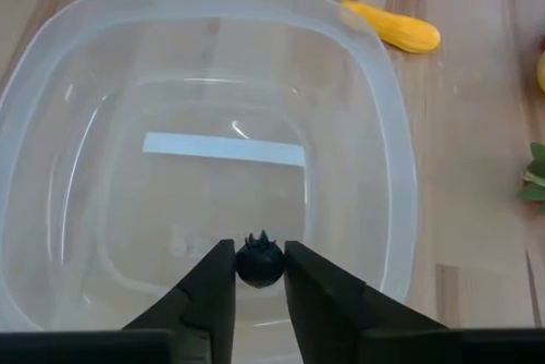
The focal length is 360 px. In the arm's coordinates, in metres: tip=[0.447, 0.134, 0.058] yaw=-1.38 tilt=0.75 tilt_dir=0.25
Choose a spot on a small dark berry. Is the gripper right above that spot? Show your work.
Small dark berry: at (258, 262)
Where the gripper would land: (268, 255)
Error right in the picture ~ -0.004 m
Error up in the picture ~ -0.003 m
Picture right, in the arm's axes = (cos(yaw), sin(yaw)) = (cos(-1.38), sin(-1.38)) = (0.190, -0.982)
Picture up, in the arm's axes = (-sin(yaw), cos(yaw)) = (0.982, 0.190)
Move = error right * picture right + error up * picture up = -0.004 * (0.190, -0.982) + (-0.003) * (0.982, 0.190) = (-0.004, 0.003) m
Target = tip + move = (0.447, 0.134) + (-0.004, 0.003) = (0.443, 0.137) m
Distance to move = sqrt((-0.004)**2 + 0.003**2) = 0.005 m
Lined up (within 0.02 m)? 0.005 < 0.02, so yes
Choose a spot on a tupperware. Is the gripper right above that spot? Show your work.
Tupperware: at (31, 143)
Where the gripper would land: (268, 255)
Error right in the picture ~ -0.128 m
Error up in the picture ~ 0.077 m
Picture right, in the arm's axes = (cos(yaw), sin(yaw)) = (cos(-1.38), sin(-1.38)) = (0.190, -0.982)
Picture up, in the arm's axes = (-sin(yaw), cos(yaw)) = (0.982, 0.190)
Move = error right * picture right + error up * picture up = -0.128 * (0.190, -0.982) + 0.077 * (0.982, 0.190) = (0.051, 0.140) m
Target = tip + move = (0.447, 0.134) + (0.051, 0.140) = (0.498, 0.274) m
Distance to move = sqrt(0.051**2 + 0.140**2) = 0.149 m
Lined up (within 0.02 m)? 0.149 >= 0.02, so no
